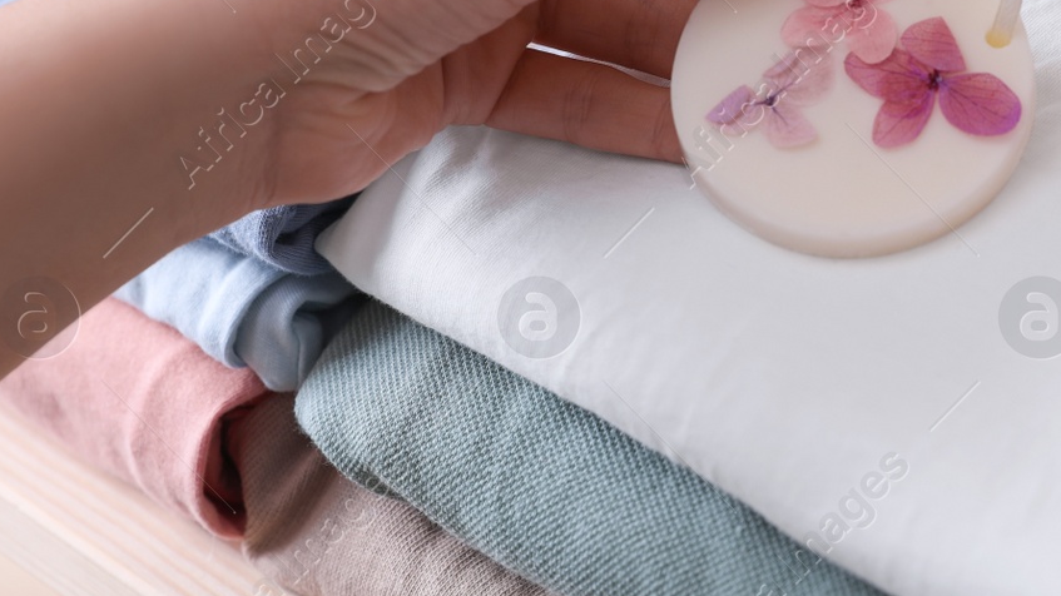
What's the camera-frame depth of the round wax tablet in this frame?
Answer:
32.6 cm.
